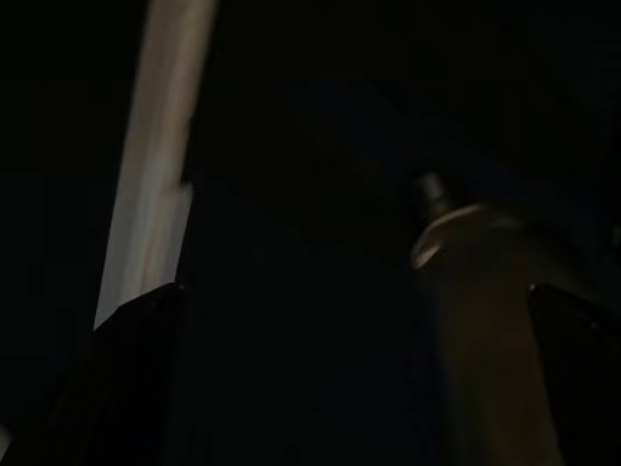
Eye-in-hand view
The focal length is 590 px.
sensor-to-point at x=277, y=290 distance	641 mm
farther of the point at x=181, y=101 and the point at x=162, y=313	The point at x=181, y=101
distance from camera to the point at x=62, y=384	78 mm
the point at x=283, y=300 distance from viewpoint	644 mm
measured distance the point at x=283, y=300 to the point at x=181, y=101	238 mm
